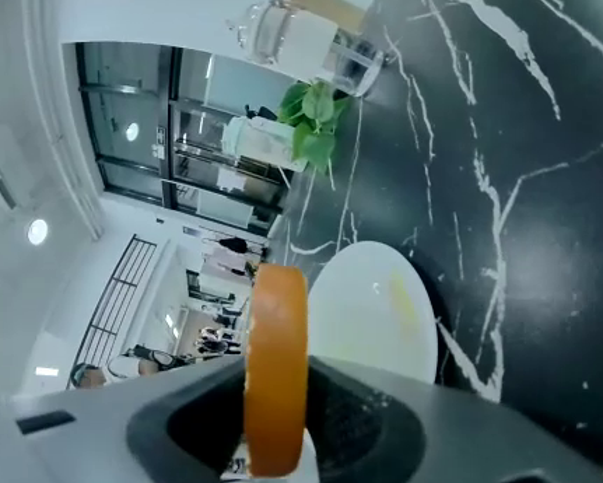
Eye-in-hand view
Could you estimate how far the plate located at (375, 311) is from the camera?

about 0.12 m

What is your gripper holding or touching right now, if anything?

A long orange object

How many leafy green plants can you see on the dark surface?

I can see one leafy green plant.

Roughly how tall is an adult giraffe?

An adult giraffe is usually about 4.5 to 5.5 metres tall.

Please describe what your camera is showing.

My camera shows a tilted view of a dark marble-patterned surface with a white plate, a leafy green plant and clear containers on it, an orange object near my gripper, and a bright room with glass panels and people in the background.

